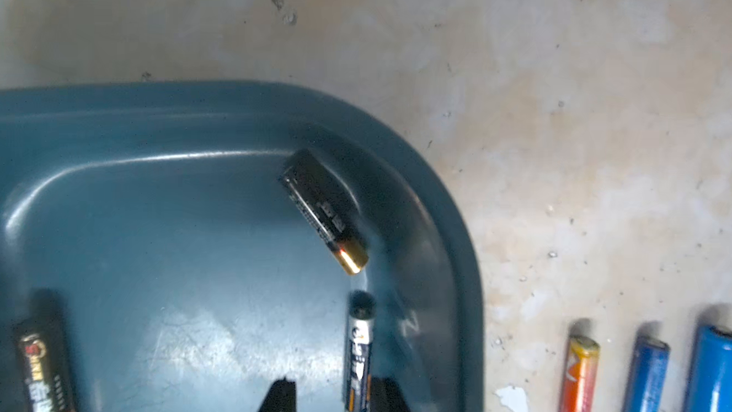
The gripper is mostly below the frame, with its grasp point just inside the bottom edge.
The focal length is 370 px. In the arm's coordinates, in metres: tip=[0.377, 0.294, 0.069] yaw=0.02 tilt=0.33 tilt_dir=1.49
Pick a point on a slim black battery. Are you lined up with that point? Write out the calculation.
Slim black battery: pixel (358, 362)
Spot straight below the gripper: (313, 312)
Offset right in the image ≈ 0.019 m
Offset up in the image ≈ -0.020 m
Image right, in the arm's axes = (cos(yaw), sin(yaw)) = (cos(0.02), sin(0.02)) = (1.000, 0.020)
Image up, in the arm's axes = (-sin(yaw), cos(yaw)) = (-0.020, 1.000)
Move = offset right · image right + offset up · image up = 0.019 · (1.000, 0.020) + (-0.020) · (-0.020, 1.000) = (0.019, -0.020) m
New position = tip + move = (0.377, 0.294) + (0.019, -0.020) = (0.396, 0.274) m
Distance to move = √(0.019² + (-0.020)²) = 0.028 m
Lined up (within 0.02 m)? 0.028 ≥ 0.02, so no
